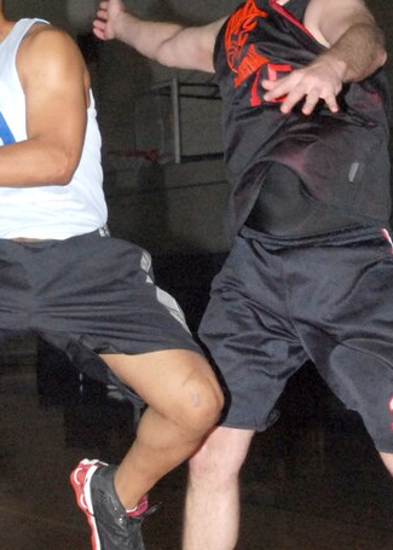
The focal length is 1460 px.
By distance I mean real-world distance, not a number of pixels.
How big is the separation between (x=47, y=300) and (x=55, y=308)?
3 centimetres

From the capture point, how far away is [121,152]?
2292cm

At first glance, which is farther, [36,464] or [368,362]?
[36,464]

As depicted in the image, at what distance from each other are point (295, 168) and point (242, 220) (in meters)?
0.25

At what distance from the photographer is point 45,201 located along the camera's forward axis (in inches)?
178

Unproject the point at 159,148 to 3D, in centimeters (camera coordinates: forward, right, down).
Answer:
(2266, -58, -197)

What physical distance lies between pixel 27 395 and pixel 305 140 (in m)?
14.6

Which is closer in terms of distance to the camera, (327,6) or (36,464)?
(327,6)

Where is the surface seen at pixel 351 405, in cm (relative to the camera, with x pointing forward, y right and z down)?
(438, 45, 38)

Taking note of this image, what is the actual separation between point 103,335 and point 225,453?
1.75 feet

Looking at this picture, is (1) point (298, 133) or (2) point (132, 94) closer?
(1) point (298, 133)

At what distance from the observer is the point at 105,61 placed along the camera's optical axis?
80.3 feet

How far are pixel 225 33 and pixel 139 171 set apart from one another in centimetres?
1799

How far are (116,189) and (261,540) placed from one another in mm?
15512

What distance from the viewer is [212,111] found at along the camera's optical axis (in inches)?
850

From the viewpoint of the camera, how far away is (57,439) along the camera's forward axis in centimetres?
1343

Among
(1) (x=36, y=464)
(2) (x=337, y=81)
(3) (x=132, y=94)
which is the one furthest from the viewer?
(3) (x=132, y=94)

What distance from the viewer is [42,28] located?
456cm

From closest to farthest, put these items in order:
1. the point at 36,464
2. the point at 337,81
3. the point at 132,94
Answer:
the point at 337,81, the point at 36,464, the point at 132,94

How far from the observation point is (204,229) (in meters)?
21.1

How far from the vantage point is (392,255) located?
4.44 m

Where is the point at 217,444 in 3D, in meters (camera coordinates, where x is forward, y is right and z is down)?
(4.54, 0.06, 0.52)

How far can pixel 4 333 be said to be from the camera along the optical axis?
174 inches
